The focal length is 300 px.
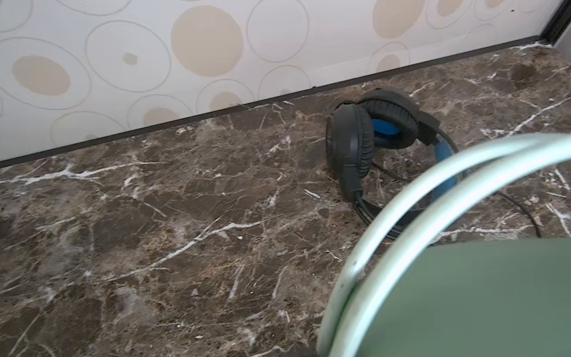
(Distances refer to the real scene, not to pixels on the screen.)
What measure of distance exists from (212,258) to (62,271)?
0.602 ft

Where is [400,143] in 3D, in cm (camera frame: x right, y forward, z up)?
(17.9, 44.6, 5.1)

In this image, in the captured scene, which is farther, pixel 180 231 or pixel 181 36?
pixel 181 36

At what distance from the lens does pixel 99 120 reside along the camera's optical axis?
20.99 inches

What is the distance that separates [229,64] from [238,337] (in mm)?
391

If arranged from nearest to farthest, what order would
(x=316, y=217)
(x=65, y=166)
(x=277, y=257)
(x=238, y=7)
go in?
(x=277, y=257) < (x=316, y=217) < (x=238, y=7) < (x=65, y=166)

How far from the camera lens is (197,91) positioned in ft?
1.78

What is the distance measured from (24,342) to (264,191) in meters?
0.32

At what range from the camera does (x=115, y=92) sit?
507 mm

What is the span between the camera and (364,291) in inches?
2.75

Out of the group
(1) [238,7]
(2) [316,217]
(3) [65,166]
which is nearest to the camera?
(2) [316,217]

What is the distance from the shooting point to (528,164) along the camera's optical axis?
60 millimetres

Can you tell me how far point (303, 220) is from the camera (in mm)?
425

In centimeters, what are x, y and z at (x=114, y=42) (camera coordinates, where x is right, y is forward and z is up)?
(-22.9, 45.4, 17.1)

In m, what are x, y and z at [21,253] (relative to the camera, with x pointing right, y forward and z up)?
(-0.336, 0.430, -0.092)

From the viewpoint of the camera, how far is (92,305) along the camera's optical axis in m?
0.39

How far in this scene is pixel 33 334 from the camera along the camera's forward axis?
37.5 cm

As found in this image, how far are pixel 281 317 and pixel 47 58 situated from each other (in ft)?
1.44

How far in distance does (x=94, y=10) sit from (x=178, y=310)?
1.198 ft

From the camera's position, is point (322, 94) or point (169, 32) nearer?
point (169, 32)

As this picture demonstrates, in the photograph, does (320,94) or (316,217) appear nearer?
(316,217)

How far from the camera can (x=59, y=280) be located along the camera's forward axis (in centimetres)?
40.7

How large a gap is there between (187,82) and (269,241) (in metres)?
0.29
